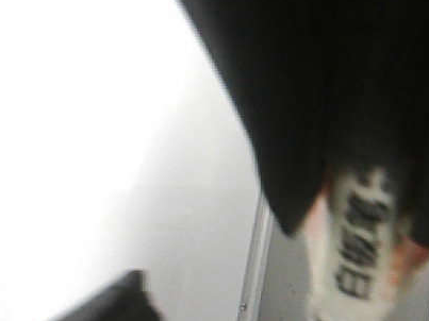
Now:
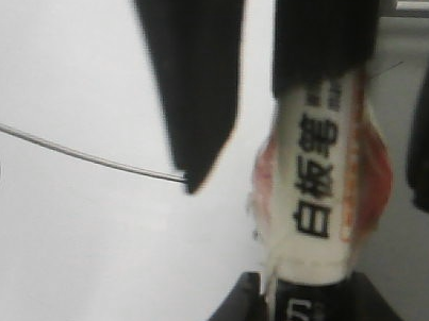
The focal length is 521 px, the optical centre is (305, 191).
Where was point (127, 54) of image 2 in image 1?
[40, 61]
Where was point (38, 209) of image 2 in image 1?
out of view
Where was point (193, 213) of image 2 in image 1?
[129, 233]
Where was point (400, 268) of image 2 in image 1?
hidden
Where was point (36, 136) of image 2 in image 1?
out of view
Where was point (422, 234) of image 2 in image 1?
hidden
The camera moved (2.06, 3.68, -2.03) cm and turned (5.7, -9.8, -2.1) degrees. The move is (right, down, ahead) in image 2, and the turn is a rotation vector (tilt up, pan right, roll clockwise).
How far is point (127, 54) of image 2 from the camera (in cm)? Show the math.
In image 1: (40, 61)
Lens distortion: small
With the camera's turn undone = (40, 61) rotated by (-5.7, 9.8, 2.1) degrees = (152, 114)
Parallax in y = 114 − 54 = 60 px
Pixels from centre = 114 − 191 = -77 px
Depth = (focal length × move down − pixels from centre × move ahead) / parallax = (521 × 3.68 − (-77) × (-2.03)) / 60 = (1917.28 − 156.31) / 60 = 1760.97 / 60 = 29.3 cm
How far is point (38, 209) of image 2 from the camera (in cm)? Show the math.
In image 1: out of view, so can't triangulate
Estimated depth ≈ 26.6 cm
